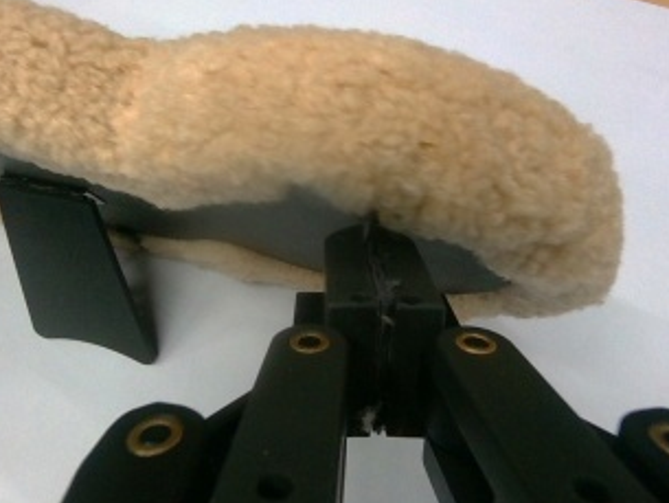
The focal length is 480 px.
1. Determine the additional camera distance of the spot at <411, 14> over the spot at <110, 275>.
approx. 13.8 centimetres
2. Which has more distance from the camera: the spot at <584, 66> or the spot at <64, 455>?
the spot at <584, 66>
3. What's the z-distance of the spot at <343, 165> from the camera?
approx. 7.9 centimetres
4. From where this photo was taken, how far away is the spot at <88, 306>?
approx. 16.5 centimetres
5. depth of the spot at <564, 253>
approx. 8.7 centimetres
